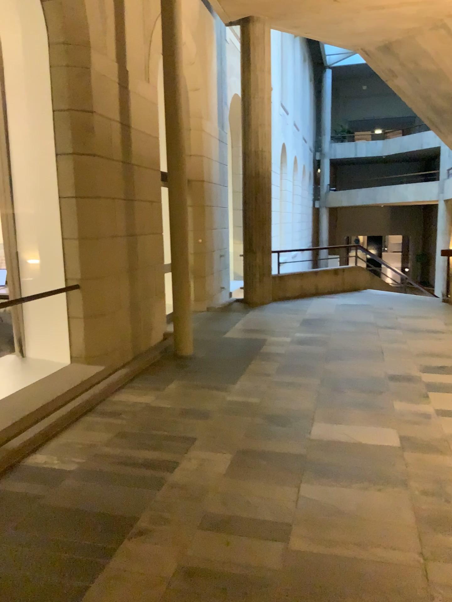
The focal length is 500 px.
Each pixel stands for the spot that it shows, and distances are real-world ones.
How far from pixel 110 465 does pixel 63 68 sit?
3555 mm

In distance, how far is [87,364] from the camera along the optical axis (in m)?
4.98

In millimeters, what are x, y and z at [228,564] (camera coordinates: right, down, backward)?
(15, 1187, -2209)

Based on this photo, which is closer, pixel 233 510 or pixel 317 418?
pixel 233 510

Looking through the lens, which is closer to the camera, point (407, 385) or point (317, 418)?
point (317, 418)

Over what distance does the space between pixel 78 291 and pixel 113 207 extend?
2.95ft

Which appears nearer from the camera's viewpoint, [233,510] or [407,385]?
[233,510]

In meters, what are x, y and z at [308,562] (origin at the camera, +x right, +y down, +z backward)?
(0.37, 1.18, -2.21)

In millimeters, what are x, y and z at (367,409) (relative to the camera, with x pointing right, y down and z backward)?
(1116, 902, -3945)

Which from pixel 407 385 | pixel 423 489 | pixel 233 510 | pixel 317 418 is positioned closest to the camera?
pixel 233 510

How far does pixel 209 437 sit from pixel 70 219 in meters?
2.55

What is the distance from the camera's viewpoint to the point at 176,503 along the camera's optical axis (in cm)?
269

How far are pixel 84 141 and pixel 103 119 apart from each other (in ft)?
0.89

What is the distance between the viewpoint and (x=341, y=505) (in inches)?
104

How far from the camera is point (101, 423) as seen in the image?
3775mm

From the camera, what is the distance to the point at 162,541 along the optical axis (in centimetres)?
237

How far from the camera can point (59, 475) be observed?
9.88ft

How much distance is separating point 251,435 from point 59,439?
1.35 metres

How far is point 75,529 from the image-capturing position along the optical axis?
2.48 meters

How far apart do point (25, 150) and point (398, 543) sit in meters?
4.28

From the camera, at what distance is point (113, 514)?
2592 millimetres

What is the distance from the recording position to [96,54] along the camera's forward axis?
4637mm

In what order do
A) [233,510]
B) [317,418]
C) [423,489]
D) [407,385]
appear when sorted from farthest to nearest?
[407,385], [317,418], [423,489], [233,510]
